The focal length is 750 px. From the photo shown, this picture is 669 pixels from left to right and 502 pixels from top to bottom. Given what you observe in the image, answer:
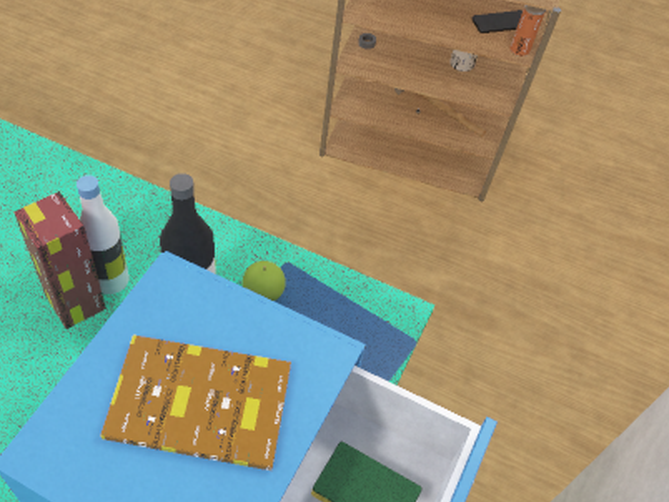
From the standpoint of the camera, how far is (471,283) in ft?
7.475

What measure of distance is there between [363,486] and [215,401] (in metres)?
0.209

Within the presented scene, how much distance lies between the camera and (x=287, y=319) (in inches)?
34.06

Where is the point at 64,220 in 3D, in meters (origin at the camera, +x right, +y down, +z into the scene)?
(-0.370, -0.043, 0.992)

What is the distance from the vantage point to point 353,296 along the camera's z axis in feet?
4.003

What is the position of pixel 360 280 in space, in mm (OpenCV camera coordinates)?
(40, 49, 1242)

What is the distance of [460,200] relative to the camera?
2.478m

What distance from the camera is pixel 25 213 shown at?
0.992 meters

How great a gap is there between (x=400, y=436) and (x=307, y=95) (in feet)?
6.439

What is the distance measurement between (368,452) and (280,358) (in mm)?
179

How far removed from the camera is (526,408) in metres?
2.044

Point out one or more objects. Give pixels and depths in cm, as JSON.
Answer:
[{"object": "sponge", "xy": [366, 492], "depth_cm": 85.5}, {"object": "box", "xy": [62, 258], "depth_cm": 100.6}, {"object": "bottle", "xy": [102, 236], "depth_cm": 106.3}, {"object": "book", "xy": [198, 403], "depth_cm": 77.8}]

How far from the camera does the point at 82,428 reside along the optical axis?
2.479ft

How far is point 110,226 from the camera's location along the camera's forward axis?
1067 millimetres
